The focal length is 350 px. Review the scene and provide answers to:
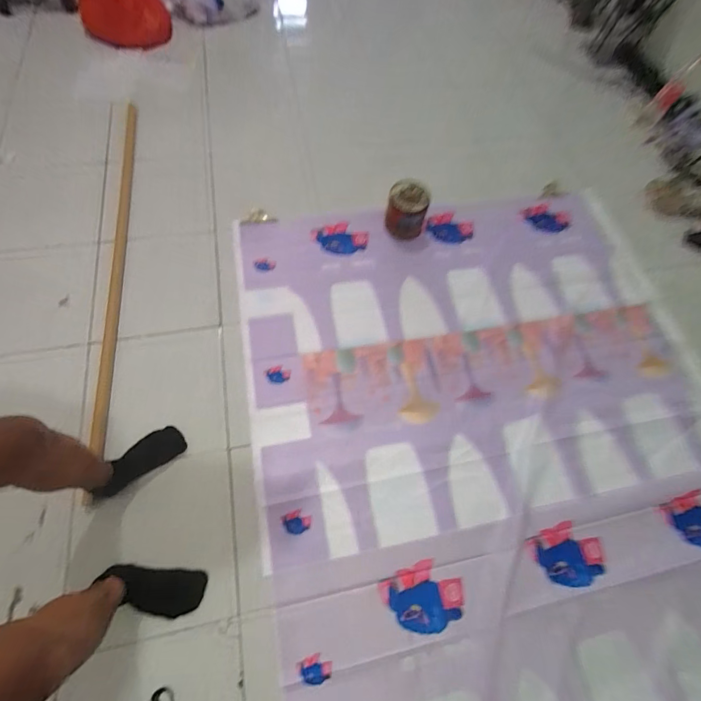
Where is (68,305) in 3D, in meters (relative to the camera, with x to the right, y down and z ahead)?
(-0.904, -0.145, 1.122)

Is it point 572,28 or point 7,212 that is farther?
point 572,28

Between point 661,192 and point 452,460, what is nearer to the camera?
point 452,460

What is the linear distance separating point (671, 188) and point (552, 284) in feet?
2.740

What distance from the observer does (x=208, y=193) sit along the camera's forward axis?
1.401 m

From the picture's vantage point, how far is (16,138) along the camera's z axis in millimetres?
1426

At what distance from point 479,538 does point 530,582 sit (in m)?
0.158

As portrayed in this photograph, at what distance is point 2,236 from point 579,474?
2.086 m

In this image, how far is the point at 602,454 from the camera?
40.95 inches

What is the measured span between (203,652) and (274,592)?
194mm

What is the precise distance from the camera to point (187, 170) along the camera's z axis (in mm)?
1468

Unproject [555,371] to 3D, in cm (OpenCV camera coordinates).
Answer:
(67.0, 6.8, 114.6)

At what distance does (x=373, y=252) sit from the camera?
1.301 meters

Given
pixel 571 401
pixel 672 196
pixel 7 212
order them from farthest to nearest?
pixel 672 196
pixel 7 212
pixel 571 401

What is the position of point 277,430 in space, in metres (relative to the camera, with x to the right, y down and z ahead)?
(-0.214, 0.235, 1.033)

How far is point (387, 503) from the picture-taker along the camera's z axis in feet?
3.159

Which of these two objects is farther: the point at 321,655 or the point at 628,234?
the point at 628,234

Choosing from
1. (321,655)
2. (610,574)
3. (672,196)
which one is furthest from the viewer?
(672,196)

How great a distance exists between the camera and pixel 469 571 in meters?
0.914

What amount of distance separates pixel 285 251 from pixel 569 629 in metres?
1.367

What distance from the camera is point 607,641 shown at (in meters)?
0.853

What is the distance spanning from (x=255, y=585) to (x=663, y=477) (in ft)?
3.861

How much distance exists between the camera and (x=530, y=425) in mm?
1076
